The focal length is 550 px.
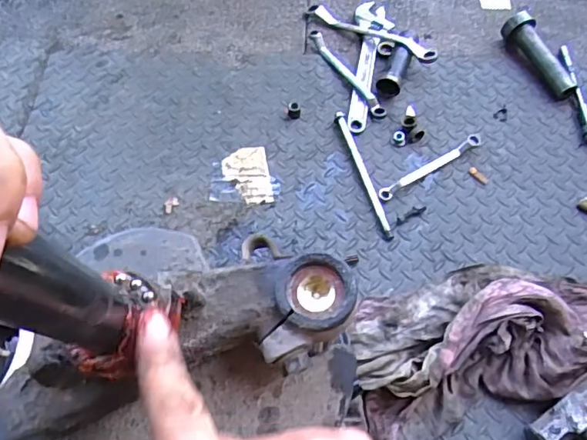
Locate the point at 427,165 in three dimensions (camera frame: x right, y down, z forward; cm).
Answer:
(20.0, -8.1, 82.9)

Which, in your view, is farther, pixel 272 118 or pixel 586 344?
pixel 272 118

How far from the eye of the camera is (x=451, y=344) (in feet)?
2.178

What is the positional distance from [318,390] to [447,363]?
1.341ft

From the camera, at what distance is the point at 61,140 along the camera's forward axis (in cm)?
85.3

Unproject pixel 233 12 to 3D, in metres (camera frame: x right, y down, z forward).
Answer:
(-0.106, -0.364, 0.972)

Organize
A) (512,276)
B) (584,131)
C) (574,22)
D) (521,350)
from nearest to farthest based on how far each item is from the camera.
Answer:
(521,350)
(512,276)
(584,131)
(574,22)

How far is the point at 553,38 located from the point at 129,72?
0.717m

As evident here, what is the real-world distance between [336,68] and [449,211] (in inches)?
12.12

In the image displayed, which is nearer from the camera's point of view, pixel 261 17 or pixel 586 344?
pixel 586 344

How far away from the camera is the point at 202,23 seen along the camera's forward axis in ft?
3.150

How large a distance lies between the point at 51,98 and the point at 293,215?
43.7 centimetres

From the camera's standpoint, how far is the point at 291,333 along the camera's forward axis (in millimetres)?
269

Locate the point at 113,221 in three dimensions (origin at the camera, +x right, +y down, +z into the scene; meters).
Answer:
(-0.258, 0.002, 0.795)

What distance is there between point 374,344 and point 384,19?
22.39 inches

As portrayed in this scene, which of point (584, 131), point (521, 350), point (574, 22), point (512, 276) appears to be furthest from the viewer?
point (574, 22)

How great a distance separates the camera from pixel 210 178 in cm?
82.8

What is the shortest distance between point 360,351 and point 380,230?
0.190 metres

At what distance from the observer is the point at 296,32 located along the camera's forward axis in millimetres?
954

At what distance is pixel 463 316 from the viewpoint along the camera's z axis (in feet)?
2.225

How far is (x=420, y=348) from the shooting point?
681 mm

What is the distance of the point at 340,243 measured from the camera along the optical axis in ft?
2.549

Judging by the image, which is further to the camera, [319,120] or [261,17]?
[261,17]
